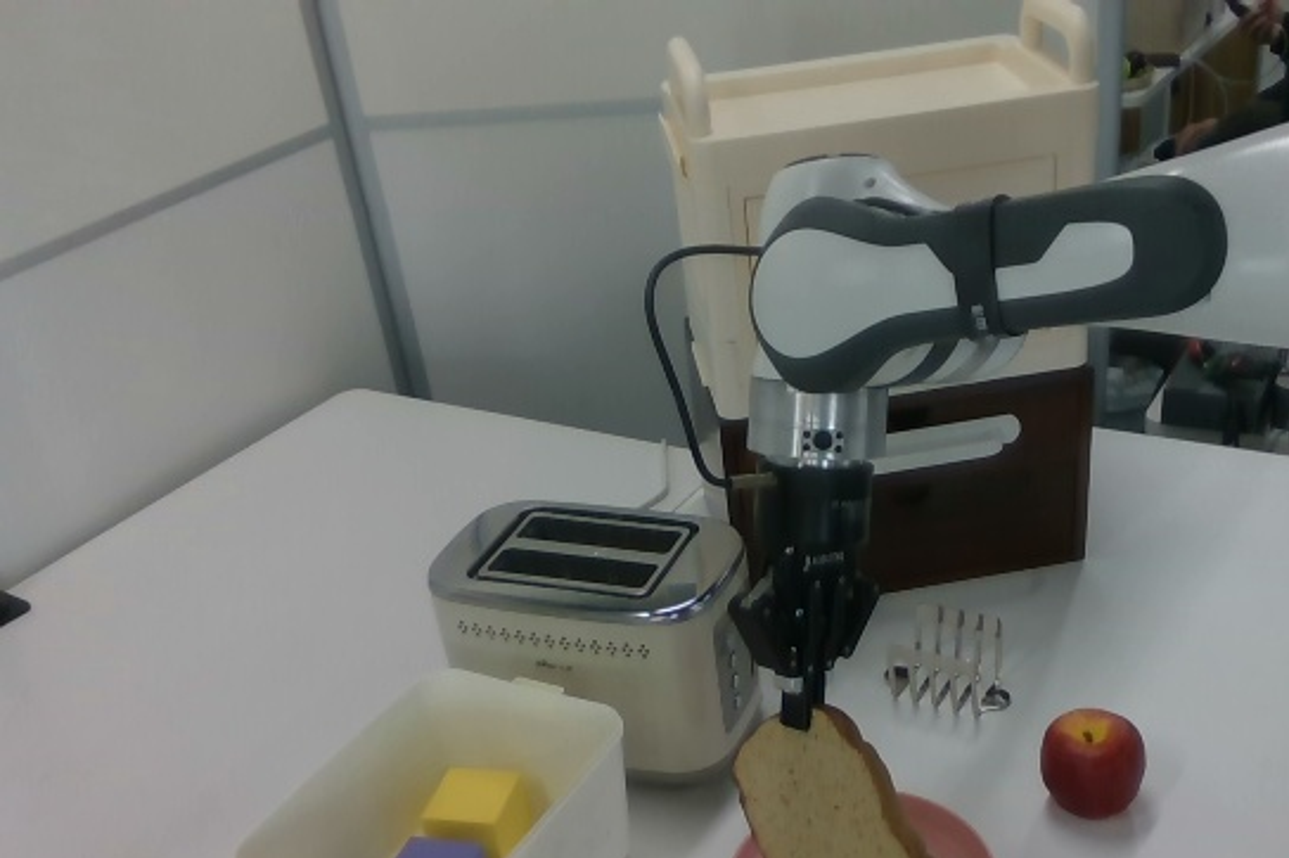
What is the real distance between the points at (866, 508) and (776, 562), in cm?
6.6
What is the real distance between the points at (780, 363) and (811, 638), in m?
0.217
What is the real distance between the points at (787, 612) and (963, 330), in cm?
26.9
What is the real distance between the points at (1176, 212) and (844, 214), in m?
0.174
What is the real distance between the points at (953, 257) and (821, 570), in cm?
28.1
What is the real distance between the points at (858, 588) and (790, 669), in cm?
8.7
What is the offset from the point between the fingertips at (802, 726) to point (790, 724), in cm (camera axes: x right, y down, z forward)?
-0.8, -0.3, -1.3
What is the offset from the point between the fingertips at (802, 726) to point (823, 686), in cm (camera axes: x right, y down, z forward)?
1.4, -2.7, -0.8
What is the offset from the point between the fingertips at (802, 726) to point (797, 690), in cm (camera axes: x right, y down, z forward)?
-0.4, -2.5, -2.1
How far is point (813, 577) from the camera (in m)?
0.915
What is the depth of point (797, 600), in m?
0.915
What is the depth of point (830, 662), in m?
0.948
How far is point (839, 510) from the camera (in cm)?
89.4
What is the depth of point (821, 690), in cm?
94.9
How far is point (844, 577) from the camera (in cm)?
93.2
